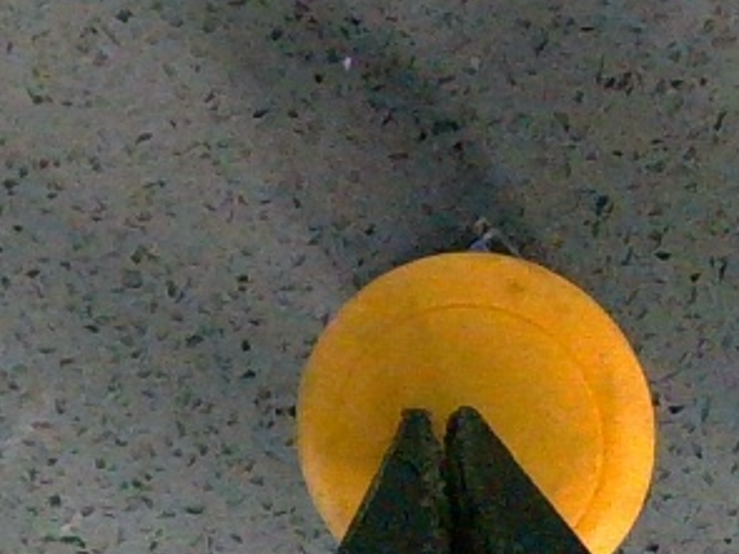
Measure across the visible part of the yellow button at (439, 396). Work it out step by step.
Real span ≈ 3.8 cm
Edge pixels: (301, 384), (655, 415)
Span in the image = sqrt((655 - 301)^2 + (415 - 384)^2) = 355 px
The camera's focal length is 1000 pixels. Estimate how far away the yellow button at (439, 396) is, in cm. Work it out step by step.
Depth = focal length * real span / span in the image = 1000 * 3.8 / 355 = 10.7 cm
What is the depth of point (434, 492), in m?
0.084
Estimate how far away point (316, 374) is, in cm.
10.7
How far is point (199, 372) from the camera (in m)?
0.166
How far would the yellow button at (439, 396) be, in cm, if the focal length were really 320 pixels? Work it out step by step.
Depth = focal length * real span / span in the image = 320 * 3.8 / 355 = 3.4 cm
